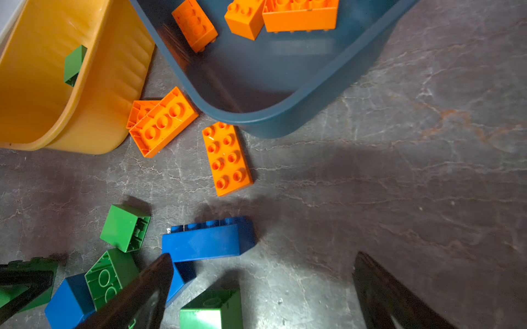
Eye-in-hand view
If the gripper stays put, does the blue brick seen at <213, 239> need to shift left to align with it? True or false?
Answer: false
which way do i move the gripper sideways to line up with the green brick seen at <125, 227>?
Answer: left
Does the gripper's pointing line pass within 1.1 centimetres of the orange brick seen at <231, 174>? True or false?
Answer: false
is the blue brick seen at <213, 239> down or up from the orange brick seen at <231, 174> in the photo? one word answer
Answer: down
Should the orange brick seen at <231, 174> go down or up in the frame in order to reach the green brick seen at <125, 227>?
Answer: down
